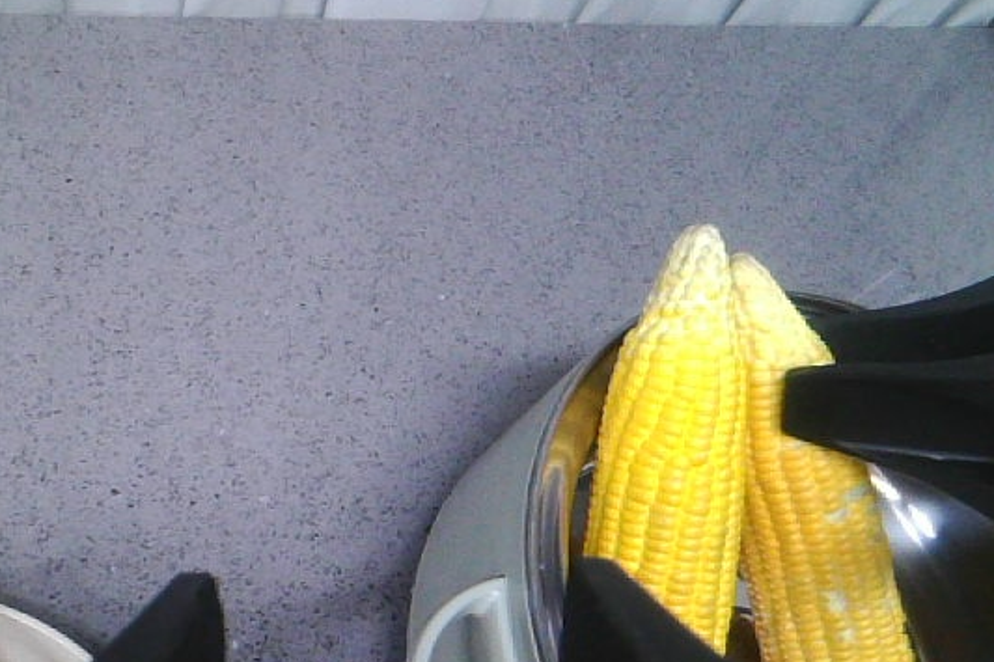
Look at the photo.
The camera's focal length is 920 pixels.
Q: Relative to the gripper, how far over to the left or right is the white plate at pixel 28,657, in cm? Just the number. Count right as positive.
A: -12.3
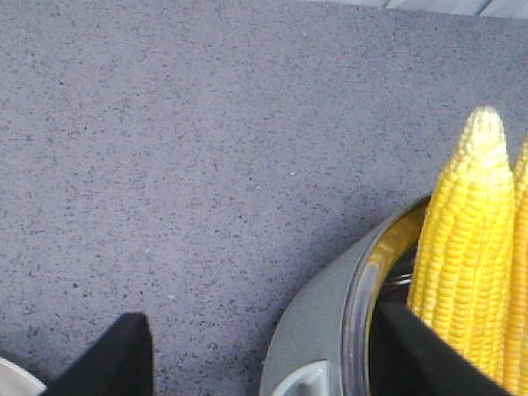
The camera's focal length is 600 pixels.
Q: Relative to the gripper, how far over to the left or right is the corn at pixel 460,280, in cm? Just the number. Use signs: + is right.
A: 10.2
